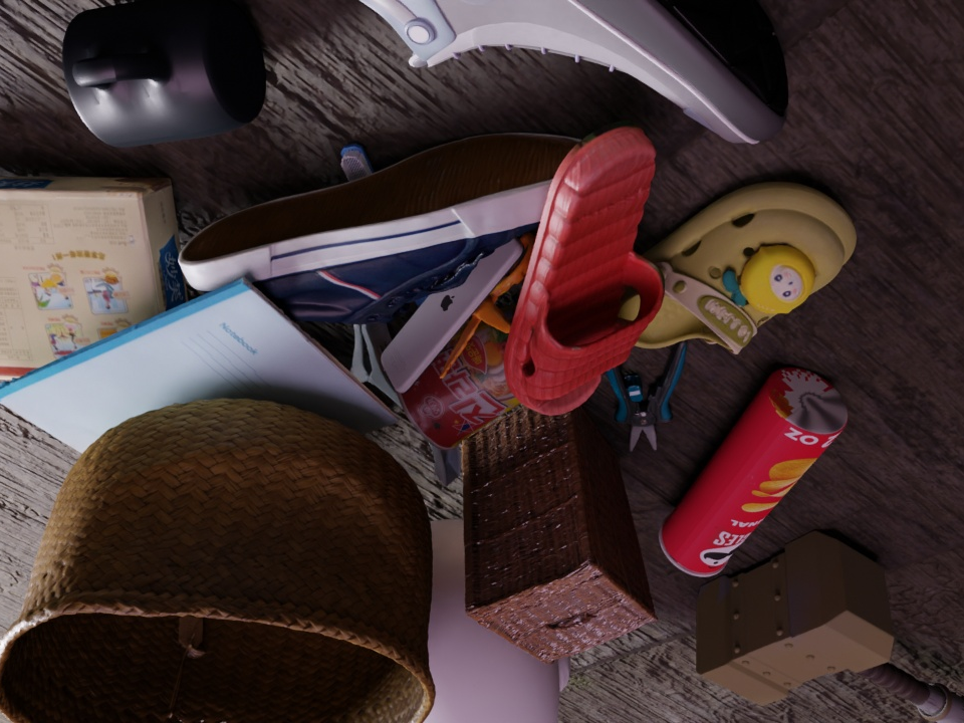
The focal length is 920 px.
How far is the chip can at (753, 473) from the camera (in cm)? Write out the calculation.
Edges: (826, 379), (669, 561)
True size parallel to the image plane ~ 20.5 cm
Size in pixels = sqrt((826 - 669)**2 + (561 - 379)**2) = 240 px
Distance from the camera = focal length * true size / size in pixels = 920 * 20.5 / 240 = 78.6 cm
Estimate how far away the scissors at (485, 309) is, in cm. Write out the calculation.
Edges: (533, 232), (441, 378)
True size parallel to the image plane ~ 12.7 cm
Size in pixels = sqrt((533 - 441)**2 + (378 - 232)**2) = 173 px
Distance from the camera = focal length * true size / size in pixels = 920 * 12.7 / 173 = 67.5 cm
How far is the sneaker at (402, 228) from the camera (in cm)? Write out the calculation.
Edges: (182, 272), (577, 142)
True size parallel to the image plane ~ 28.8 cm
Size in pixels = sqrt((577 - 182)**2 + (272 - 142)**2) = 416 px
Distance from the camera = focal length * true size / size in pixels = 920 * 28.8 / 416 = 63.7 cm
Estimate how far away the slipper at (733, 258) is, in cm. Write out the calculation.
Edges: (635, 345), (829, 197)
True size parallel to the image plane ~ 16.9 cm
Size in pixels = sqrt((829 - 635)**2 + (345 - 197)**2) = 244 px
Distance from the camera = focal length * true size / size in pixels = 920 * 16.9 / 244 = 63.7 cm
